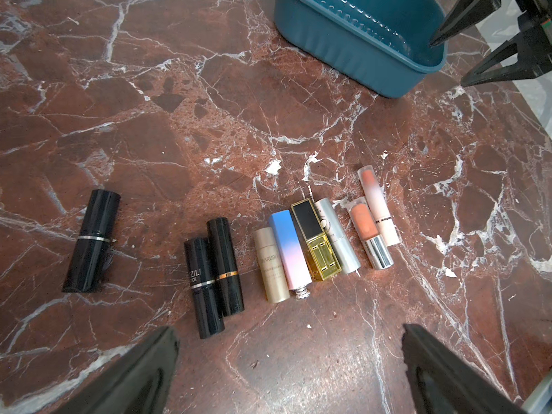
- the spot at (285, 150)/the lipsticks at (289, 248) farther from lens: spot at (285, 150)
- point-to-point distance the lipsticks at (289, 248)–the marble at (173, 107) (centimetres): 19
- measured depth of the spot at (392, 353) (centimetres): 23
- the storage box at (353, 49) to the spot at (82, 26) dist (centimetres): 31
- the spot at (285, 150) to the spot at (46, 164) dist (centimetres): 22
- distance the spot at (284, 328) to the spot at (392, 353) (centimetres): 12
